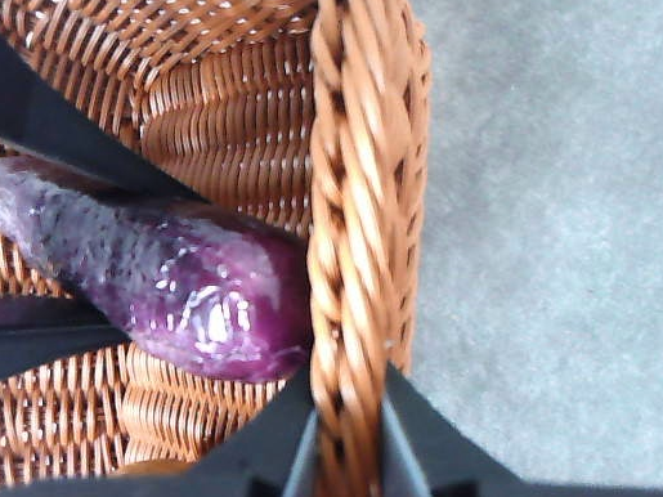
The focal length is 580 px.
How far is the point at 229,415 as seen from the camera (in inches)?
7.86

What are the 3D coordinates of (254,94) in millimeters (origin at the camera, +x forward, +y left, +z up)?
(212, 28, 56)

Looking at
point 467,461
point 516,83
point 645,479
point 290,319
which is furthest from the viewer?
point 516,83

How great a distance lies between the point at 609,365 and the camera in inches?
7.95

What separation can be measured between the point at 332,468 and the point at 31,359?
8.3 cm

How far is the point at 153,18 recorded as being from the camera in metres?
0.210

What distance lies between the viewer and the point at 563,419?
209 millimetres

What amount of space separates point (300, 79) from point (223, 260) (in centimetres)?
10.8

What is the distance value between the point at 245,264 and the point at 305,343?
19mm

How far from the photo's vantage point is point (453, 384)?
23.3cm

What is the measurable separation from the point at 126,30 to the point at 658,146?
0.195 metres

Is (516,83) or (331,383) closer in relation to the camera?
(331,383)

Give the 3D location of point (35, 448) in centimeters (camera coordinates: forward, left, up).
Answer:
(22.5, 11.2, -7.6)

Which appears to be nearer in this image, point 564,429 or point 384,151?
point 384,151

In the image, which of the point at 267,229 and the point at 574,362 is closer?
the point at 267,229

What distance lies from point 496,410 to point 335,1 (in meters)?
0.171

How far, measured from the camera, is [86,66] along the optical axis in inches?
9.21

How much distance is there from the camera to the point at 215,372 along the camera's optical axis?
0.115 m

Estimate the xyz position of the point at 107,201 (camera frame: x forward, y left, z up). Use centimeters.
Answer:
(13.8, 5.2, 1.1)

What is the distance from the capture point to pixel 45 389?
0.228 meters

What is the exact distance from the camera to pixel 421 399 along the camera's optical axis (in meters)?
0.106

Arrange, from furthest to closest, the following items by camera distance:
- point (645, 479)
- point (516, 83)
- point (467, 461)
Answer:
point (516, 83)
point (645, 479)
point (467, 461)

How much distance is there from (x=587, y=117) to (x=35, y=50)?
20.5cm
